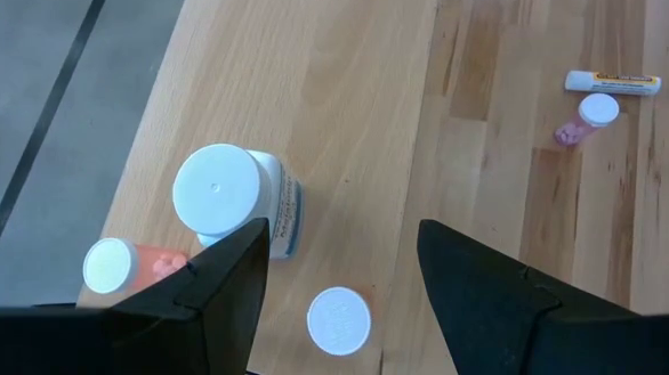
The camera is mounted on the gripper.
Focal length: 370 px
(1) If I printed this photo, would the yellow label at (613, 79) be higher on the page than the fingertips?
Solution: yes
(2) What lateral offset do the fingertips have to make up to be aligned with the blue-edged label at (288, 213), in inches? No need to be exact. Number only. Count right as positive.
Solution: -1
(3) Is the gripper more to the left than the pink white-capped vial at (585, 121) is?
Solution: yes
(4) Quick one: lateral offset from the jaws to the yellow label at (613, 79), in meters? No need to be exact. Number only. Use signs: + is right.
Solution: 0.27
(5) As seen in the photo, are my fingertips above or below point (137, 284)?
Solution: above
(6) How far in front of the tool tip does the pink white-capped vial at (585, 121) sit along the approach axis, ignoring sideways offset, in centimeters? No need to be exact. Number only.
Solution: 20
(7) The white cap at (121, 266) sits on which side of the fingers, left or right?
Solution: left
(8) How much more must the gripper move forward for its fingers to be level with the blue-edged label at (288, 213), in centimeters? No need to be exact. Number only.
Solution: 8
